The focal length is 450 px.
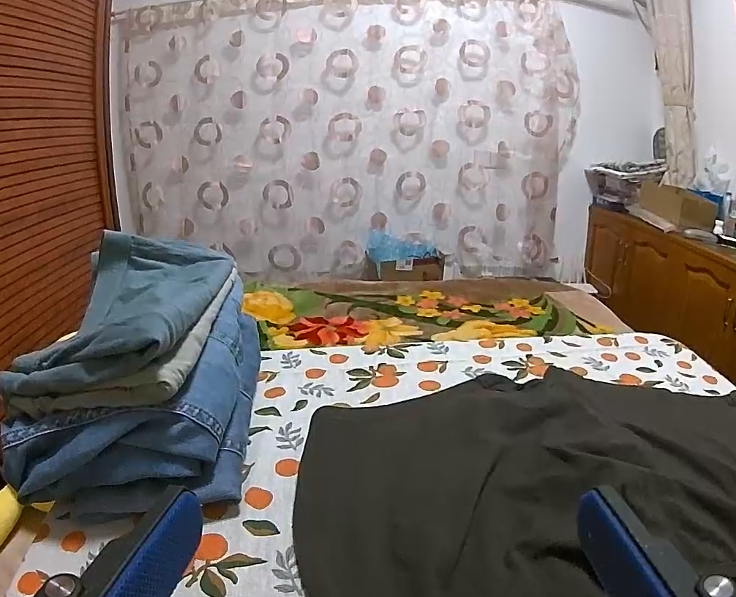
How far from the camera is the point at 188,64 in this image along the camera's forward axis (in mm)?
1864

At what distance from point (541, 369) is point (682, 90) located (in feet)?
6.915

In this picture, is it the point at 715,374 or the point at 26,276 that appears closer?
the point at 715,374

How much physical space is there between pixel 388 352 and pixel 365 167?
5.661ft

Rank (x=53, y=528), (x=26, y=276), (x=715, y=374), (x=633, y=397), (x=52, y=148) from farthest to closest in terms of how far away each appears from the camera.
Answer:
(x=52, y=148) → (x=26, y=276) → (x=715, y=374) → (x=633, y=397) → (x=53, y=528)

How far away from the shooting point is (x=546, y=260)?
219.5 cm

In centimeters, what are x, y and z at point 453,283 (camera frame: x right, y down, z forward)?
(29.4, -5.4, 156.2)

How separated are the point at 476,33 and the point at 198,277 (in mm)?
2085

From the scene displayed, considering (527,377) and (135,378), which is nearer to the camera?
(135,378)

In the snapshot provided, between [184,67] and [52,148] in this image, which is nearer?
[52,148]

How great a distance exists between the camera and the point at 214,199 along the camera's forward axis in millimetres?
2081

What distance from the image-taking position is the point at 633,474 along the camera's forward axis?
26.4 centimetres

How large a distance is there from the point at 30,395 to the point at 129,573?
26.8 centimetres

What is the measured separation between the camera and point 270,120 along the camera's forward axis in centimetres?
198.4

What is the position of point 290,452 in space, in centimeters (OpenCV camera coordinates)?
(-6.2, 11.8, 33.5)

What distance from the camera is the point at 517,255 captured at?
86.24 inches

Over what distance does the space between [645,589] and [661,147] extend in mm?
2528

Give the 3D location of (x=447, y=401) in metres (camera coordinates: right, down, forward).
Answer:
(0.070, 0.091, 0.390)

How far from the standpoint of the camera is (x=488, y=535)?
0.240 meters

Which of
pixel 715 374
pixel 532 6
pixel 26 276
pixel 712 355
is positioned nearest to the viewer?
pixel 715 374

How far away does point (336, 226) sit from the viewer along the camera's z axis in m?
2.151

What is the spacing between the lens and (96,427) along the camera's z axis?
0.246 m

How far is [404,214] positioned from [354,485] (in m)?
1.940
